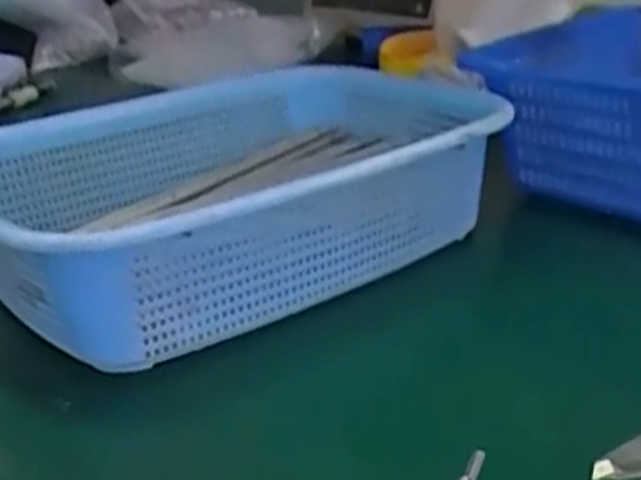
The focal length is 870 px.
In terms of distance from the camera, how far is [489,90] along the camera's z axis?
1.902 feet

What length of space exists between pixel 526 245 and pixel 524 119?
3.42 inches

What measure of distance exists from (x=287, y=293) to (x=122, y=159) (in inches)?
6.40

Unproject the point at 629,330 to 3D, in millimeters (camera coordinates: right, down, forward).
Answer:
(206, 60, 571)

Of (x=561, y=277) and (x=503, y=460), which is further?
(x=561, y=277)

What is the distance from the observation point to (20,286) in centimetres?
46.7

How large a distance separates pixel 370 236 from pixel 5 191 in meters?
0.222

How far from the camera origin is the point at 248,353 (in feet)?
1.590

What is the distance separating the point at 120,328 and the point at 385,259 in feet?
0.564

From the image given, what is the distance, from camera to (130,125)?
582mm

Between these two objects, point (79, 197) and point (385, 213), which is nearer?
point (385, 213)

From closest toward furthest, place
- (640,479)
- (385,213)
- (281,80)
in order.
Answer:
(640,479) → (385,213) → (281,80)

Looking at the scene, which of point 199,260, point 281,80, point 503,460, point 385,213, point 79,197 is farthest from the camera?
point 281,80

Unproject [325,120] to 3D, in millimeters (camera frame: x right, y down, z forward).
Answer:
(4, -87, 643)

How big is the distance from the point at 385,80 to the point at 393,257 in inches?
6.35

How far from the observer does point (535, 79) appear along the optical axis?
559 mm

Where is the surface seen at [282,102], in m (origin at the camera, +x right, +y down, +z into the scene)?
(-0.026, -0.097, 0.628)

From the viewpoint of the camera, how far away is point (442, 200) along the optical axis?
0.535m

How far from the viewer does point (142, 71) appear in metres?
0.965

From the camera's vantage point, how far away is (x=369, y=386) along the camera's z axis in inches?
19.69

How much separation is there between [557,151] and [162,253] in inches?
11.59

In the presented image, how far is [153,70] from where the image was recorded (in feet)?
3.226
